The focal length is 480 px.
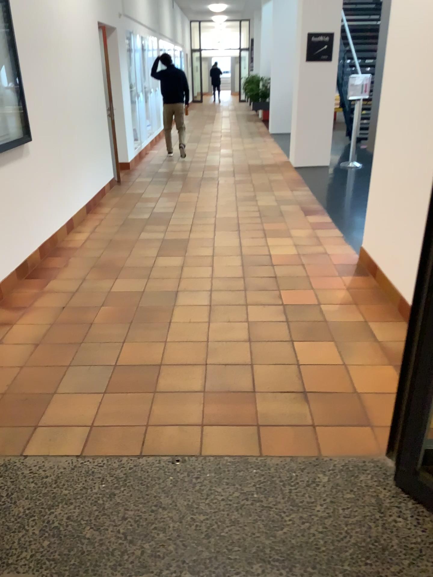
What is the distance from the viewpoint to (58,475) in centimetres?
190

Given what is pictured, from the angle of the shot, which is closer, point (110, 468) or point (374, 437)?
point (110, 468)

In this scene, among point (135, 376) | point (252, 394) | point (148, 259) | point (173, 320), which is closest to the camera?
point (252, 394)

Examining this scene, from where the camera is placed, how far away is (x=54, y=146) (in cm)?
448

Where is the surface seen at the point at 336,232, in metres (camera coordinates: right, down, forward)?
(1.20, -0.50, 4.77)

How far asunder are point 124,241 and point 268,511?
10.8 feet

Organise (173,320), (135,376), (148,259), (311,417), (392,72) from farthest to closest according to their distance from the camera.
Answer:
(148,259) > (392,72) > (173,320) > (135,376) > (311,417)

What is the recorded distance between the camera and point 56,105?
14.8 feet

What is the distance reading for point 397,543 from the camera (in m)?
1.61

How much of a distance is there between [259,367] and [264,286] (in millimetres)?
1088

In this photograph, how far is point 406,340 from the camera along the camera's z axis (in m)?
1.78

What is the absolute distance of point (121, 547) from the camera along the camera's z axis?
5.29 ft

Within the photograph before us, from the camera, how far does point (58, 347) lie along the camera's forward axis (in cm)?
282

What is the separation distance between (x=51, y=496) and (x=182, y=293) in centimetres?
186

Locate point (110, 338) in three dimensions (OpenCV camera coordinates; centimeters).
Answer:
(-64, 34, 291)

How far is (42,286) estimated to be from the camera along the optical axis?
3648mm

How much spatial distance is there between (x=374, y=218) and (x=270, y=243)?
3.46 ft

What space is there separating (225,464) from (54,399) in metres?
0.94

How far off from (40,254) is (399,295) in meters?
3.01

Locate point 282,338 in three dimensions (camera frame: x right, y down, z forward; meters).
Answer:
(0.40, 0.34, 2.87)

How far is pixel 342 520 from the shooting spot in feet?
5.58

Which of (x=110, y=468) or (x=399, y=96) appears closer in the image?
(x=110, y=468)
